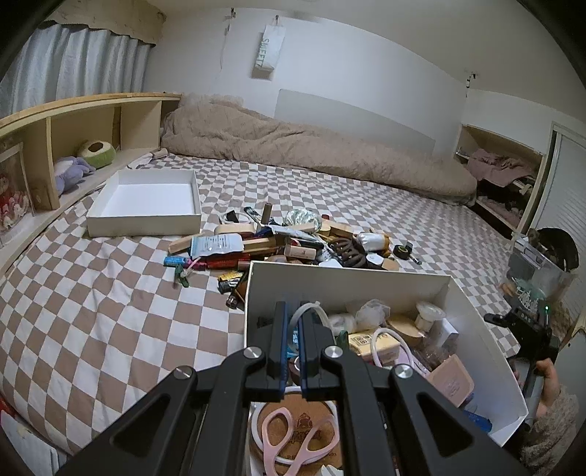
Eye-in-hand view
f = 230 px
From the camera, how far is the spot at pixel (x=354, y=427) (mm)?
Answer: 41
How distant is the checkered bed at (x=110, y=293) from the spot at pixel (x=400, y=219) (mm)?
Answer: 881
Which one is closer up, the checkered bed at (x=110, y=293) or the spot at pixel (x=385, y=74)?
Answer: checkered bed at (x=110, y=293)
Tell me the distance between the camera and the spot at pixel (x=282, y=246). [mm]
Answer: 411
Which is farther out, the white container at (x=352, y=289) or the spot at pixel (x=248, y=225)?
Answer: spot at pixel (x=248, y=225)
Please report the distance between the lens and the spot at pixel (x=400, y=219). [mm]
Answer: 772
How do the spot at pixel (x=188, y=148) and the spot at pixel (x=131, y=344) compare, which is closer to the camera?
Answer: spot at pixel (x=131, y=344)
